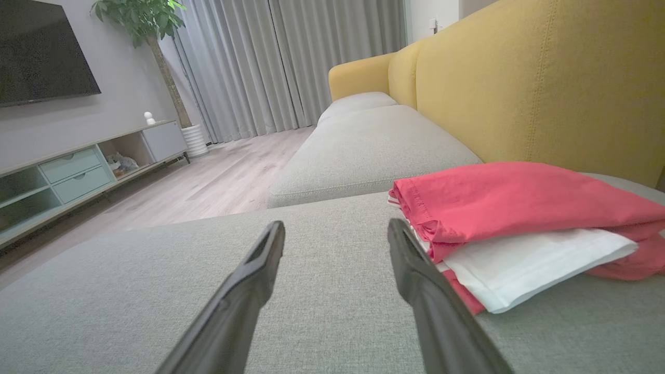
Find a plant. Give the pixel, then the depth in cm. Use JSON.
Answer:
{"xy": [140, 15], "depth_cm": 240.9}

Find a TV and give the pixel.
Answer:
[41,47]

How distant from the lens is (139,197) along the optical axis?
2.071 m

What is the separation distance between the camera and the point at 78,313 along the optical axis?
285 millimetres

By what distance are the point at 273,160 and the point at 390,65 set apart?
1.361 meters

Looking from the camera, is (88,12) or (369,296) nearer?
(369,296)

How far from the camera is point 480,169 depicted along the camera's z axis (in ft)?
0.888

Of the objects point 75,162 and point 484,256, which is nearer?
point 484,256

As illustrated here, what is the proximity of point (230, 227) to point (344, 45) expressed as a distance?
11.343 feet

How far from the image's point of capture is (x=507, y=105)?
52.3 centimetres

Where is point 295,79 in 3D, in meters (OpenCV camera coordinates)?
(-0.499, -1.705, 3.394)

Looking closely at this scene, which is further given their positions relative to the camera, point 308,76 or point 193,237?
point 308,76

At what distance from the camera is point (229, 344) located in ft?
0.202

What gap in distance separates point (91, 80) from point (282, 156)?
69.19 inches

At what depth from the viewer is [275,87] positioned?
3.455 metres

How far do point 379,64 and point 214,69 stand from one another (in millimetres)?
2325

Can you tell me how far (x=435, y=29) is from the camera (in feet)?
6.177

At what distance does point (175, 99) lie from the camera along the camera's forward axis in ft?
9.651

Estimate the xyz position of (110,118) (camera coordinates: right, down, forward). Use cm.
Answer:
(-209.8, -84.1, 234.5)
